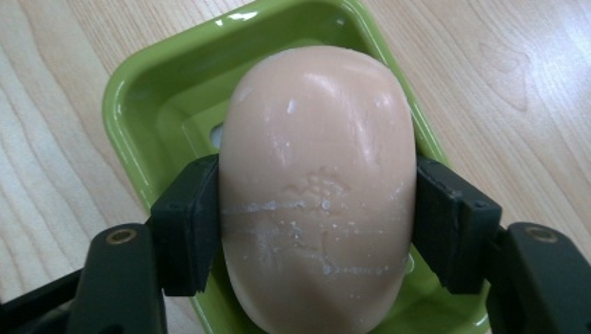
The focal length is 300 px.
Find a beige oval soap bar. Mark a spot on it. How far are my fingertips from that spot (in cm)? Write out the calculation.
Where the fingertips would meet: pixel (318, 190), depth ≈ 11.2 cm
Beige oval soap bar: pixel (317, 150), depth ≈ 7.7 cm
Ahead = object depth - fingertip depth = 7.7 - 11.2 = -3.5 cm
Right of the fingertips ≈ -0.3 cm
Down from the fingertips ≈ -1.3 cm
Total distance = √(ahead² + right² + down²) = √((-3.5)² + (-0.3)² + (-1.3)²) = 3.7 cm
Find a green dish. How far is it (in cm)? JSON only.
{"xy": [170, 85], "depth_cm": 10.3}
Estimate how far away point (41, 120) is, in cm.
12.1
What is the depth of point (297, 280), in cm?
8.2
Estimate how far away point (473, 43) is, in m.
0.143
